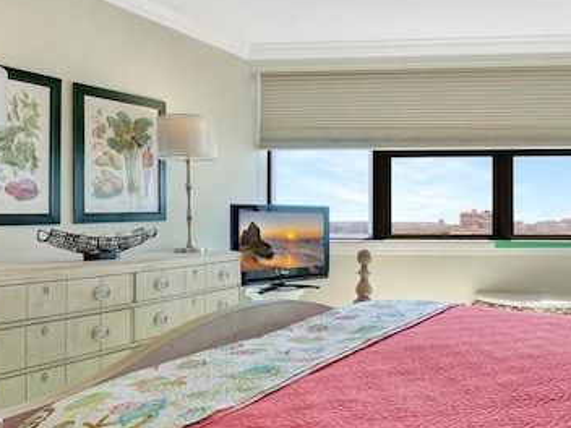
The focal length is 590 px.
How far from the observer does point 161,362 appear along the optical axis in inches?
60.1

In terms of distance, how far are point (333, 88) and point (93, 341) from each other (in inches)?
92.7

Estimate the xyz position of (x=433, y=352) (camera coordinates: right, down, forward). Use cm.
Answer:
(40, 38, 154)

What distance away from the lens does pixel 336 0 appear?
3205 millimetres

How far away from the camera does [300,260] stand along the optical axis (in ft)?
12.5

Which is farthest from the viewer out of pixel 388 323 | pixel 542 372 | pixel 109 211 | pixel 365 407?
pixel 109 211

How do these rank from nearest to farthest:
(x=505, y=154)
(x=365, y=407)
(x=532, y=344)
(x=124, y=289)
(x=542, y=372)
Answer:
(x=365, y=407) → (x=542, y=372) → (x=532, y=344) → (x=124, y=289) → (x=505, y=154)

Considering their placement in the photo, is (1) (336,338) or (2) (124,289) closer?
(1) (336,338)

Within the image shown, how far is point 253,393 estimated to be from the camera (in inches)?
45.9

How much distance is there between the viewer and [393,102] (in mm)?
3973

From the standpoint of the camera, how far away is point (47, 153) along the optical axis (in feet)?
9.53

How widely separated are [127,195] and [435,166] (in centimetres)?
208

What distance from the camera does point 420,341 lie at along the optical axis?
1.68 meters

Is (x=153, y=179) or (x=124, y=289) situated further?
(x=153, y=179)

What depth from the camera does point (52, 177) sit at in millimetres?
2926

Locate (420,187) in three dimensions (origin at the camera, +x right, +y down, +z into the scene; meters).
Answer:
(0.98, -0.19, 4.12)

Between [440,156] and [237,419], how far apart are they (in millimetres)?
3346

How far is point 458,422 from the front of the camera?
100cm

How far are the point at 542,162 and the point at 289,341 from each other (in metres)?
2.93

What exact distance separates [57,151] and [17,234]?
0.43 meters

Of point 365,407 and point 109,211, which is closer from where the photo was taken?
point 365,407

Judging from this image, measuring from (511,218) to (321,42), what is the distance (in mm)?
1765

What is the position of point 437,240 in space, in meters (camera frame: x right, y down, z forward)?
(1.06, 0.19, 3.97)
